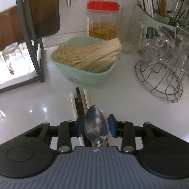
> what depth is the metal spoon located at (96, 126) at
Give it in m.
0.151 m
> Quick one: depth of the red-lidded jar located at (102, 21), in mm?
250 mm
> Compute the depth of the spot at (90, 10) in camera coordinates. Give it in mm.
225 mm
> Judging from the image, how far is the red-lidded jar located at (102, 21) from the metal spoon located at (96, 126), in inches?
10.4 in
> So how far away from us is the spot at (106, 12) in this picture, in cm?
22.2 cm
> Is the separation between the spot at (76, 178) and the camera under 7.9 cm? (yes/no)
yes
